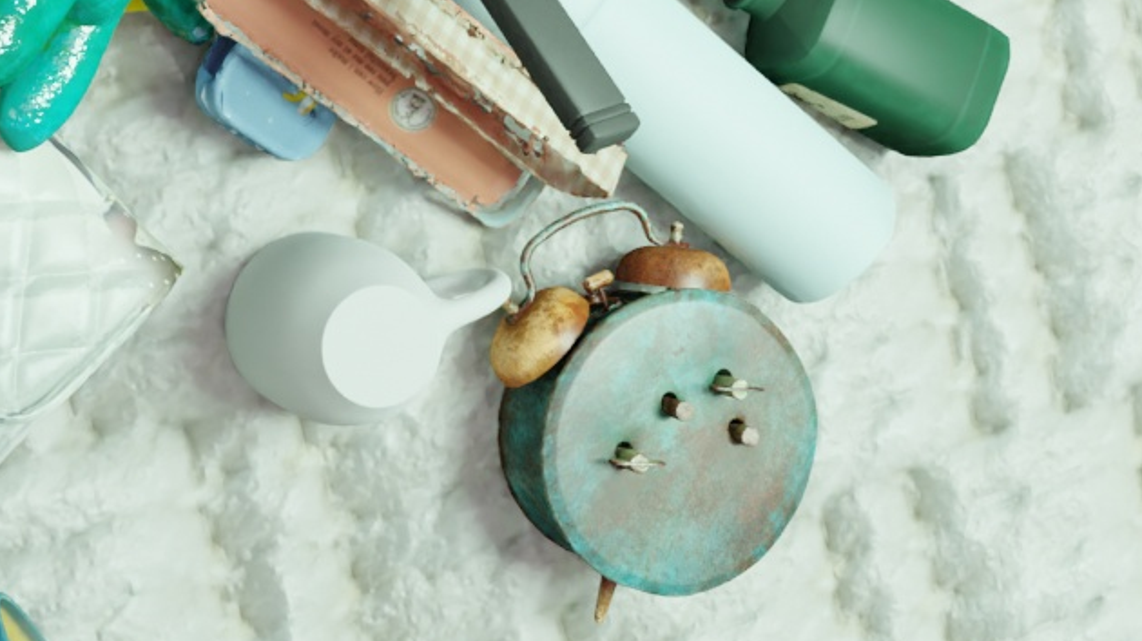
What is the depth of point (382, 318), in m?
0.59
